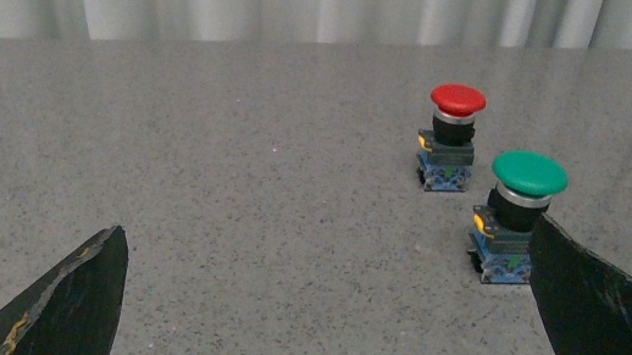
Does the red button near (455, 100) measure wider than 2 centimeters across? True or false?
True.
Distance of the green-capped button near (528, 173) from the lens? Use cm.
26.5 centimeters.
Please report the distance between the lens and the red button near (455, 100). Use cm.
34.2 centimeters.
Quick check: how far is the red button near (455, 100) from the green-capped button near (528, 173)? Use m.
0.091 meters.
